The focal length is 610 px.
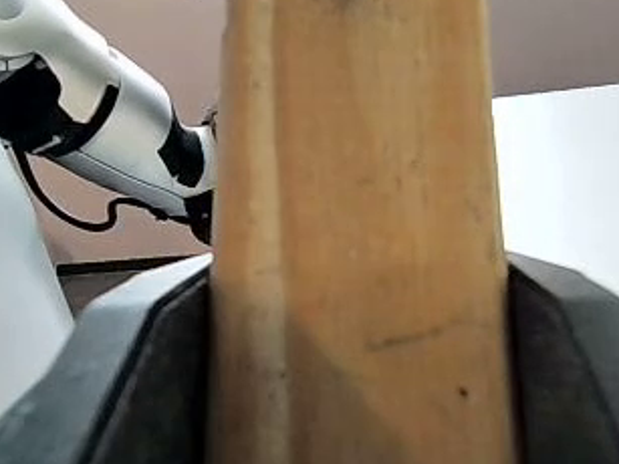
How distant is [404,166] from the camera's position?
0.281 feet

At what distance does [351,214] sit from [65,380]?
0.130ft

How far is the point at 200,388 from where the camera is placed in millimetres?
83

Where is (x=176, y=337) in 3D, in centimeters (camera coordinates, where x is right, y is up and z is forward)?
(-1.6, -1.3, 7.7)

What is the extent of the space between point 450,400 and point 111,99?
1.191ft

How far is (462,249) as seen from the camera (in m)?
0.08

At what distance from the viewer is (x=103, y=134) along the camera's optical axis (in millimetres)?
402

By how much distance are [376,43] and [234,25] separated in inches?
0.87

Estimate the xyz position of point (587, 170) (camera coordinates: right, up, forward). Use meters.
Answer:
(0.283, 0.063, 0.594)

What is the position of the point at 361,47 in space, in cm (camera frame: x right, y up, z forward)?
(0.8, 2.7, 9.1)

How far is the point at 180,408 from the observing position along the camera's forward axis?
3.05 inches

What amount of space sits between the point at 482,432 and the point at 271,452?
2.7 centimetres

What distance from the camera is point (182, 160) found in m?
0.45

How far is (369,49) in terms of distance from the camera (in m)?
0.09

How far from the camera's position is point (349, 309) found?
0.268ft

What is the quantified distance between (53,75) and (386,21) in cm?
31.9

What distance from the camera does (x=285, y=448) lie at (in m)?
0.08
